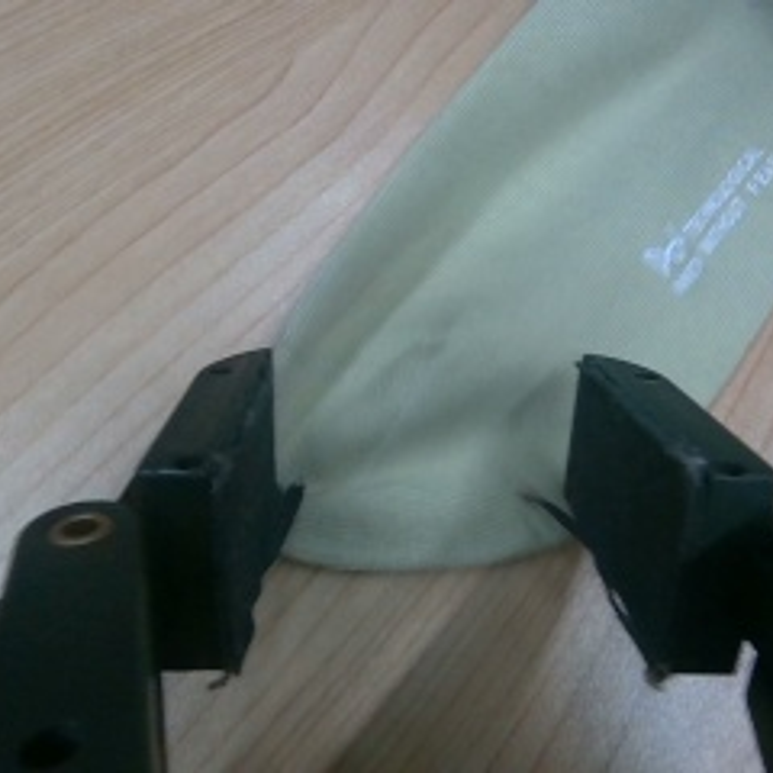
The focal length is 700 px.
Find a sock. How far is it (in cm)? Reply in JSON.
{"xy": [591, 220], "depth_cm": 13.0}
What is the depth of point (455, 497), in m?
0.095
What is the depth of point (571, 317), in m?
0.106
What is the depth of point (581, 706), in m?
0.097
